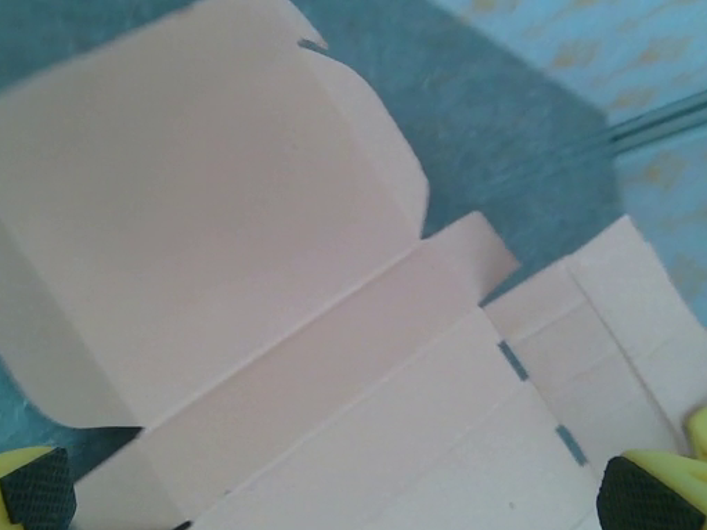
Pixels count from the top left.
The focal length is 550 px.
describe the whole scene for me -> A pale cardboard box lies unfolded flat on a blue-green surface, with its flaps, creases and slots visible. Yellow gripper fingers with black textured pads show at the bottom left and right corners. At the upper right there's a light blue area with a faint yellowish pattern.
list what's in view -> unfolded cardboard box, yellow and black gripper fingers, blue-green surface, light blue patterned area
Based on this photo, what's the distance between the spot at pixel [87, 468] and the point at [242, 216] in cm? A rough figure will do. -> 13cm
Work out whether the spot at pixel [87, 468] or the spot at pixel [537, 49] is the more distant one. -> the spot at pixel [537, 49]
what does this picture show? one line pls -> A wrist or gripper camera view of a flattened, unfolded cardboard box on a blue-green surface.
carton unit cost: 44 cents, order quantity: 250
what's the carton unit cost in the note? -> The carton unit cost is 44 cents.
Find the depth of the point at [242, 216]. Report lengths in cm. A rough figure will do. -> 22cm
